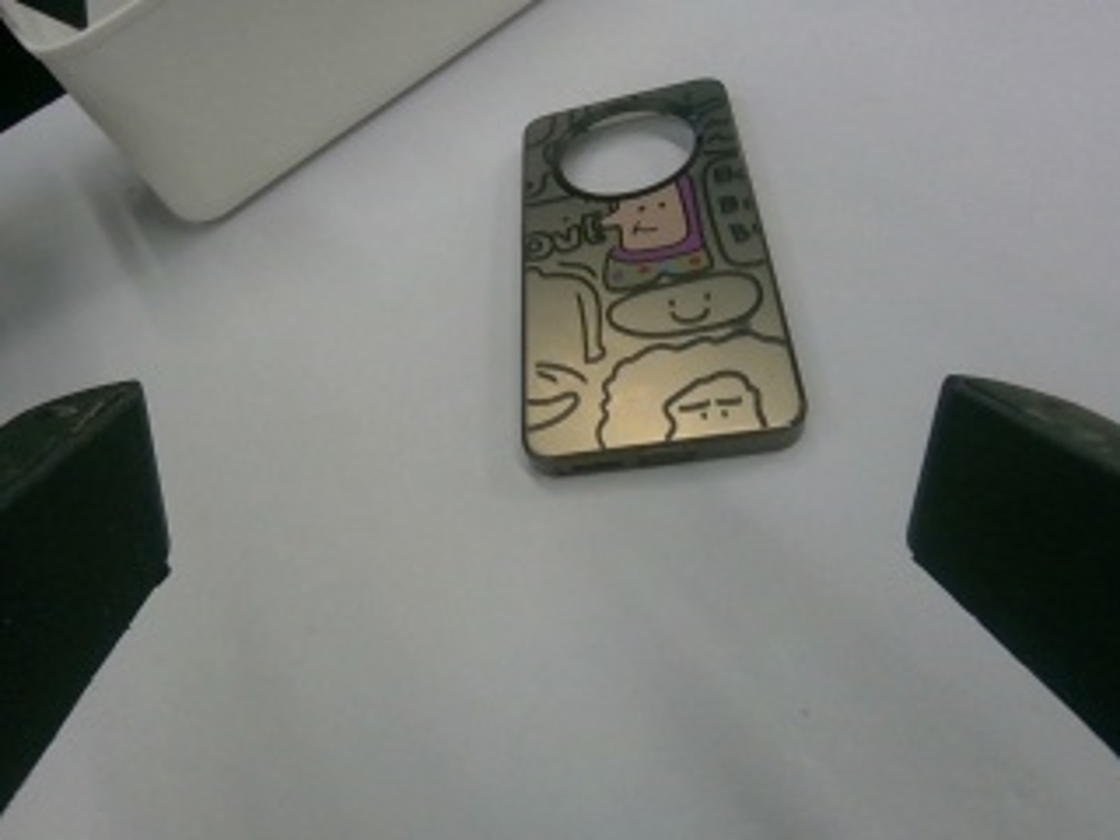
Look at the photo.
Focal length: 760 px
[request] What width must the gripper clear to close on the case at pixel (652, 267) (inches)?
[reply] about 3.0 inches
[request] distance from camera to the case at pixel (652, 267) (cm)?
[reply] about 24.2 centimetres
